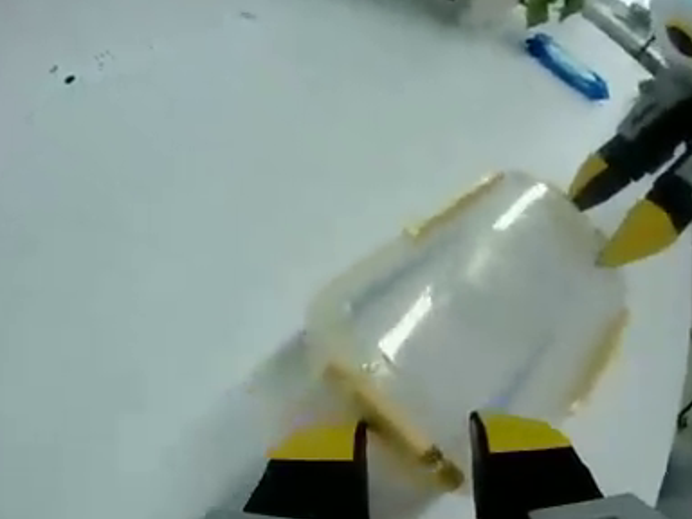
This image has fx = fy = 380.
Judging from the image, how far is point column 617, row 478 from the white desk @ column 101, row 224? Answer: 38.5 centimetres
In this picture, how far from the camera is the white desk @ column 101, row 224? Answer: 19.9 centimetres
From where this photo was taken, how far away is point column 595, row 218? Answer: 33.9 centimetres
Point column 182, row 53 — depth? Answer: 29.7 centimetres
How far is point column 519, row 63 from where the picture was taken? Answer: 50.8 centimetres
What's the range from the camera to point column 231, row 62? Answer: 30.5 centimetres
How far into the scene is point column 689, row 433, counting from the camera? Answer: 109.2 centimetres
